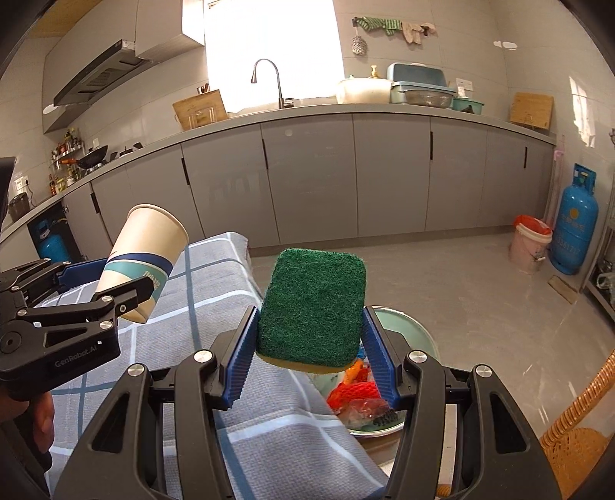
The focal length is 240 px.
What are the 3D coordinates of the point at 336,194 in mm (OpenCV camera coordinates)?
(142, -290, 1154)

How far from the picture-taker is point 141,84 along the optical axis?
1165 mm

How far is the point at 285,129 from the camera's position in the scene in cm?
98.4

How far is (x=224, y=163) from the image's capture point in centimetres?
106.0

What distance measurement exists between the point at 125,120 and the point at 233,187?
1395 mm

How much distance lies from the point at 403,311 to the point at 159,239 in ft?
3.053

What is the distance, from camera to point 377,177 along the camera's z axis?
3.625ft

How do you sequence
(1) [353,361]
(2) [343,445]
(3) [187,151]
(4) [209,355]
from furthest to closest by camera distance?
(3) [187,151] > (2) [343,445] > (1) [353,361] > (4) [209,355]

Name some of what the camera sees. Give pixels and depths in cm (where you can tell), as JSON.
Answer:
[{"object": "wicker chair", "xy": [574, 420]}, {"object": "bin", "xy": [408, 327], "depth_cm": 37.1}]

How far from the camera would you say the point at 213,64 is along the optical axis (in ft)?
3.878

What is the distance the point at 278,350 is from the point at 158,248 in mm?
131

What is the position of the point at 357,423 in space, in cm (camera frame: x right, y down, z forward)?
(8.3, 28.7, 31.9)

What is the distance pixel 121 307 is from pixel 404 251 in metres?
1.312

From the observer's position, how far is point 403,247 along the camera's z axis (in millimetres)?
1280

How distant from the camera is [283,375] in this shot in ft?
0.741

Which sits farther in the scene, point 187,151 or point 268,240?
point 268,240

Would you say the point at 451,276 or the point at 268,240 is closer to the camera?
the point at 451,276

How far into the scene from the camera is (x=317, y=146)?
3.376ft
